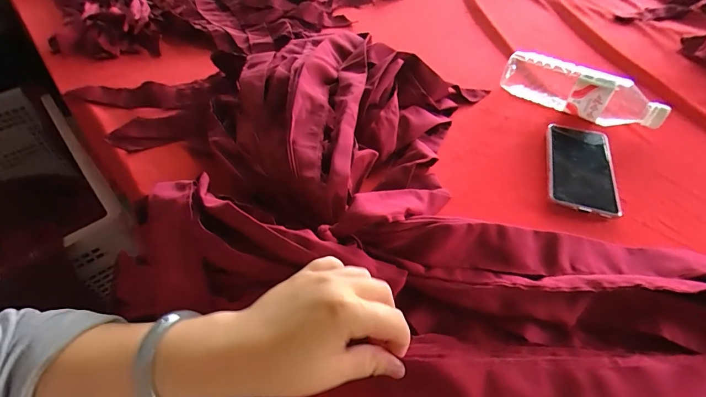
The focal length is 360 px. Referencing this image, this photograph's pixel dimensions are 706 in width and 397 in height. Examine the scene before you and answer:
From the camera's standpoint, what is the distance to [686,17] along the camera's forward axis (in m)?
0.82

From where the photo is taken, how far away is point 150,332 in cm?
24.3

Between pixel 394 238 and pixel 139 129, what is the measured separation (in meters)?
0.41

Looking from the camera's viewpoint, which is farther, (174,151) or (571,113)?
(571,113)

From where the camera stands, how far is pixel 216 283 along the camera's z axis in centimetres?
29.9

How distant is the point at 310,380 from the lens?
0.21 m

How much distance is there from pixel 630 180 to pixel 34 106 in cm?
146.8

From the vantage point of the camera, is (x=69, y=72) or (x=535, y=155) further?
(x=69, y=72)

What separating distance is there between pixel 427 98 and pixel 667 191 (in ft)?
1.06

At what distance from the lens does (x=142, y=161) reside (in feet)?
1.55

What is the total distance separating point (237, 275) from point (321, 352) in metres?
0.11

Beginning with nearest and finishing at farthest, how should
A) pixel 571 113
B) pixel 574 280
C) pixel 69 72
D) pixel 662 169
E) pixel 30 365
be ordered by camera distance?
pixel 30 365 → pixel 574 280 → pixel 662 169 → pixel 571 113 → pixel 69 72

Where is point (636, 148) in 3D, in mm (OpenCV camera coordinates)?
(389, -69, 491)

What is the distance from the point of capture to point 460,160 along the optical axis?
0.48m

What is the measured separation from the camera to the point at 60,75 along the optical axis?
64.1cm

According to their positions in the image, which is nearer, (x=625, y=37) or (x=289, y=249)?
(x=289, y=249)

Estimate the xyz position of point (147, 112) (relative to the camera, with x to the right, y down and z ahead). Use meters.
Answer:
(-0.316, -0.132, 0.549)

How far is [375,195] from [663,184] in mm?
397

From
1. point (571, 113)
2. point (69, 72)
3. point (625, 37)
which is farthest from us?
point (625, 37)

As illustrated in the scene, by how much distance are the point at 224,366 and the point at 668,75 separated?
87.6cm

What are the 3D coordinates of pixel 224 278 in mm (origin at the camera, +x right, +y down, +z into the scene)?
(-106, 66, 295)

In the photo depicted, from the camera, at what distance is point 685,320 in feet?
0.97

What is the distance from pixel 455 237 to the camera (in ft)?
1.02
